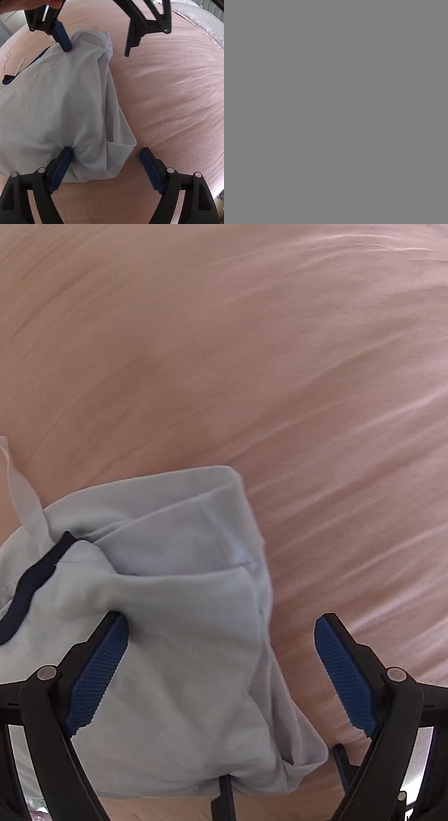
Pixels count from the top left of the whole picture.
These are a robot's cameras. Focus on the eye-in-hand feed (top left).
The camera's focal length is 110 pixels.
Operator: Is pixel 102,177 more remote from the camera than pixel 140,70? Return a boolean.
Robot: False
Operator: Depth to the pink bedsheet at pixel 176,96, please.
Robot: 11.7 cm.
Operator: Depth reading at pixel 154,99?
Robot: 12.1 cm.
